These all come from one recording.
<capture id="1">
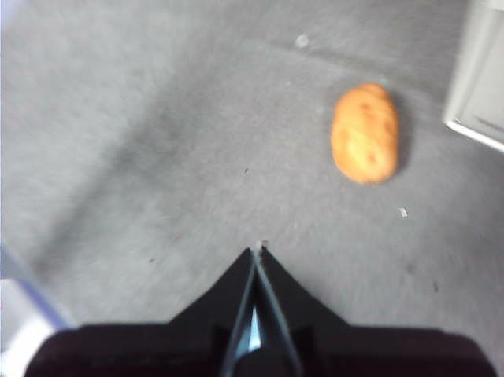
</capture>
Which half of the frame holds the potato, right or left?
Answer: right
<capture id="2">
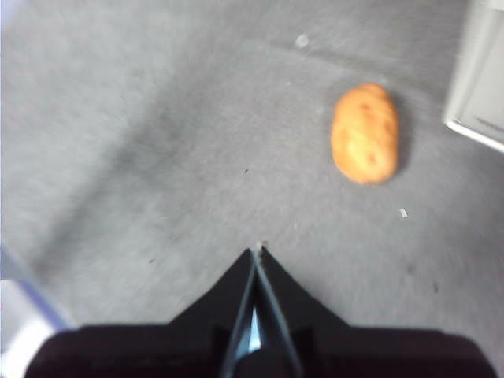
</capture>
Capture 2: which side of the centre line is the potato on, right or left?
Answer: right
